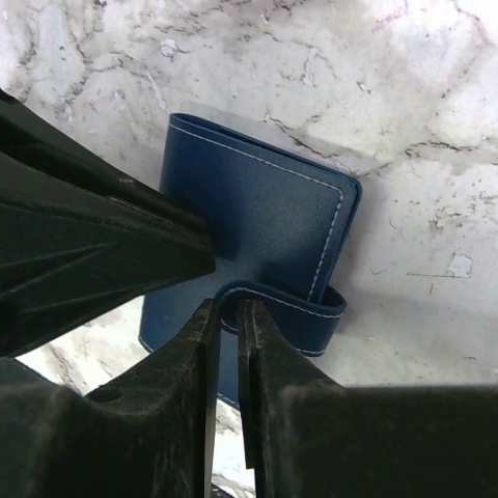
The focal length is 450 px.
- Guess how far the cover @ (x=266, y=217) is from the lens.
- About 15.3 cm
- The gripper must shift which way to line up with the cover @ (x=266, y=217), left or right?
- Right
